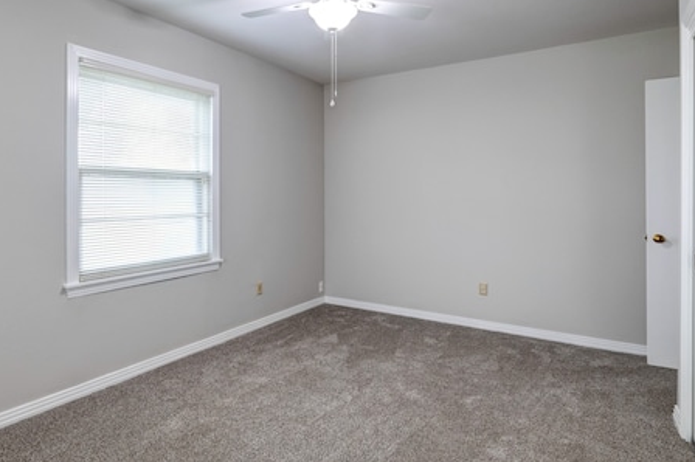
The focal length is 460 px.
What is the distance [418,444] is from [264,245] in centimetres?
241

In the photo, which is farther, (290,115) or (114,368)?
(290,115)

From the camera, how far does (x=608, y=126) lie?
4.00 m

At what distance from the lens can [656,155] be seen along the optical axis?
3510 mm

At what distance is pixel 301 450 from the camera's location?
2317 millimetres

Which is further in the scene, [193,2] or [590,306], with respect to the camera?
[590,306]

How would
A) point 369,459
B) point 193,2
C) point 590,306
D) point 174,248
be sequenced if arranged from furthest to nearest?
point 590,306 → point 174,248 → point 193,2 → point 369,459

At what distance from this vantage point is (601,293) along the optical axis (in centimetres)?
413

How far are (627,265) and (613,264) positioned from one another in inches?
3.6

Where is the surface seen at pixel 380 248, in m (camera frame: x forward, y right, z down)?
(5.00, 0.33, 0.18)

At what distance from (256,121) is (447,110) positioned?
1872 millimetres

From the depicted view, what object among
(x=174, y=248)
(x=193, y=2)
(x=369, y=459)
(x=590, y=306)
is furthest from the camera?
(x=590, y=306)

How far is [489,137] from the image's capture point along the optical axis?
4.43 meters

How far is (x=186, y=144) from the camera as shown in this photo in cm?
347

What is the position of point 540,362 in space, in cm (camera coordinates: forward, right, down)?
(371, 141, 96)

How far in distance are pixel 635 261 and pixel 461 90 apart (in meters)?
2.04

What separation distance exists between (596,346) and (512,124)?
2001 millimetres

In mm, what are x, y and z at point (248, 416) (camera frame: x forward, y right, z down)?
(2620, -575, 1050)

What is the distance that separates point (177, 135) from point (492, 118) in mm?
2863

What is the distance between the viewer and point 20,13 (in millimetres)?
2293

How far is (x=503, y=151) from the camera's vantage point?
14.4 ft

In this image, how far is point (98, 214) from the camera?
112 inches

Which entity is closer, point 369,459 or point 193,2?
point 369,459
